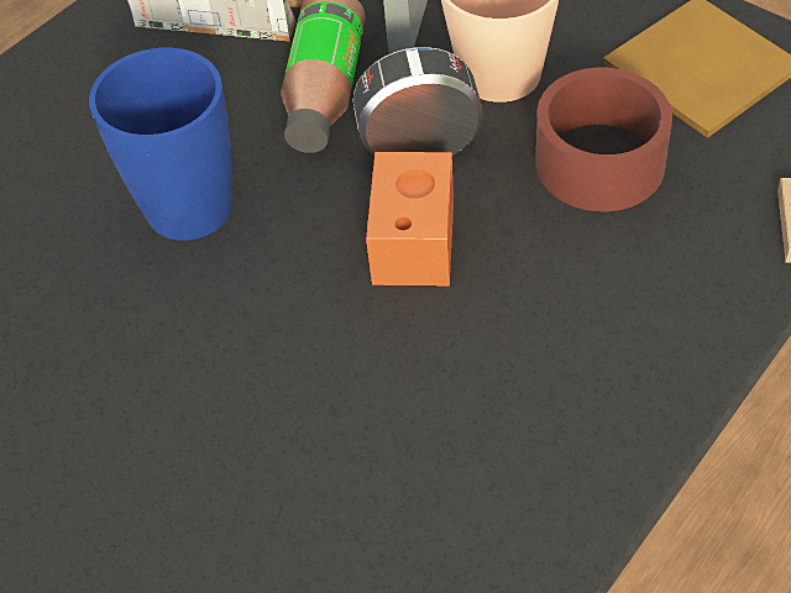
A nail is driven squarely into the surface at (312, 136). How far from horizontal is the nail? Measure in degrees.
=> 0
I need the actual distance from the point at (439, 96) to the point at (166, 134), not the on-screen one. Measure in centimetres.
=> 18.1
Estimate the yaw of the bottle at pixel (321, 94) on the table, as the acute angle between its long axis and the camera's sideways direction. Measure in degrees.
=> 83
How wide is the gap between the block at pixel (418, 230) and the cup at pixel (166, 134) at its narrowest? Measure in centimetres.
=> 9.3
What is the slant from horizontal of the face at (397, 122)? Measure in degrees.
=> 90
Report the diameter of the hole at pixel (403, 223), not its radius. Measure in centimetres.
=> 1.1
